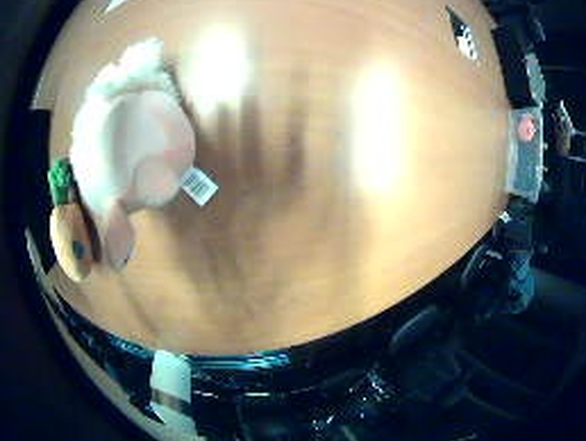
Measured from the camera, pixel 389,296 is 32 cm away.
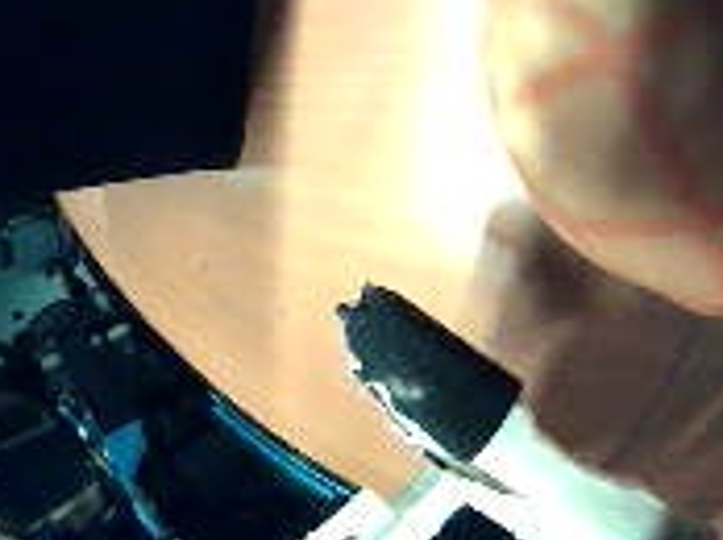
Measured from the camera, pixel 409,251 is 13 cm away.
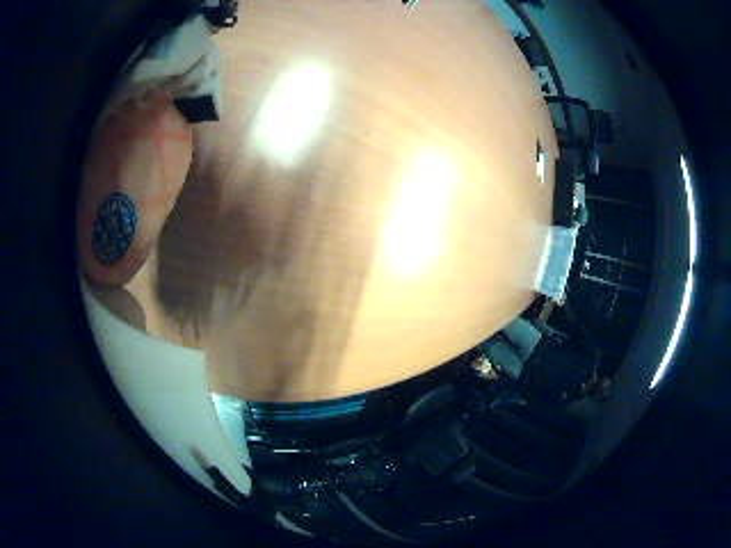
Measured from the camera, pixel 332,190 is 15 cm away.
